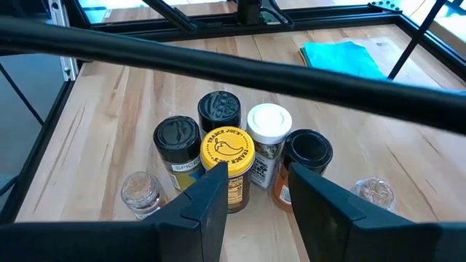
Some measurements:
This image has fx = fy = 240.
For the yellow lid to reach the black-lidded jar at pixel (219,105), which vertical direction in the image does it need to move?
up

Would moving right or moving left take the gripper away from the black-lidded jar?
right

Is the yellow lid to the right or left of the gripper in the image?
left

